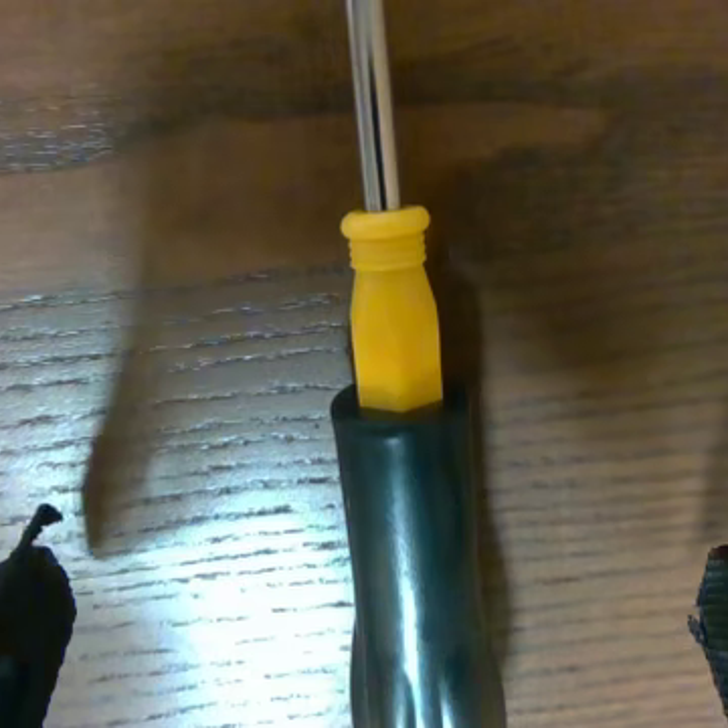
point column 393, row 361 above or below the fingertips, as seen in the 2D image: above
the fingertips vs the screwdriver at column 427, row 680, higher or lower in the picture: higher
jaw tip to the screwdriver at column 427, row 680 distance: 0.013 m
